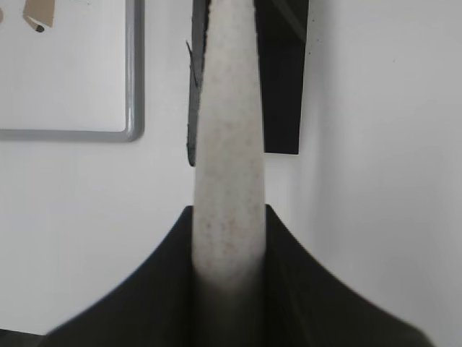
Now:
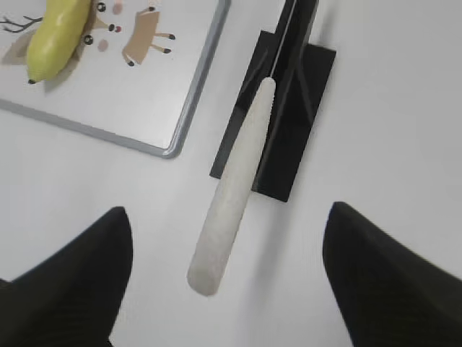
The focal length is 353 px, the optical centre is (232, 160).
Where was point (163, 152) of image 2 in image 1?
[123, 136]
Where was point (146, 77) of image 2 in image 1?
[66, 41]
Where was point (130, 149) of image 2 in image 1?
[83, 142]
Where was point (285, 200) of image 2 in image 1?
[296, 152]
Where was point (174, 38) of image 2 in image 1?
out of view
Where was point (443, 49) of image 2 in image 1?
out of view
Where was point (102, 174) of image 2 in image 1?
[63, 182]
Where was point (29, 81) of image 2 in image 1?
out of view
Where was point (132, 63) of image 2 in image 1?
[41, 28]
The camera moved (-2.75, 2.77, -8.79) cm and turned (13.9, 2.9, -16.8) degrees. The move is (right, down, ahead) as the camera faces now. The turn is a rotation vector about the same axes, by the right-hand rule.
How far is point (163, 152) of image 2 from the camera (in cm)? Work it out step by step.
Same point in image 1: (123, 136)
Lens distortion: small
With the camera's turn undone = (123, 136) rotated by (-13.9, -2.9, 16.8) degrees = (102, 187)
Shift in x = 102 − 163 = -61 px
Pixels from centre = 102 − 232 = -130 px
Depth = (focal length × move right − pixels from centre × move ahead) ÷ shift = (353 × (-2.75) − (-130) × (-8.79)) ÷ (-61) = (-970.75 − 1142.7) ÷ (-61) = -2113.45 ÷ (-61) = 34.6 cm
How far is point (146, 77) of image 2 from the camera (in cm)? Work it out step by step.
Same point in image 1: (66, 41)
Lens distortion: small
With the camera's turn undone = (66, 41) rotated by (-13.9, -2.9, 16.8) degrees = (83, 85)
Shift in x = 83 − 146 = -63 px
Pixels from centre = 83 − 232 = -149 px
Depth = (focal length × move right − pixels from centre × move ahead) ÷ shift = (353 × (-2.75) − (-149) × (-8.79)) ÷ (-63) = (-970.75 − 1309.71) ÷ (-63) = -2280.46 ÷ (-63) = 36.2 cm
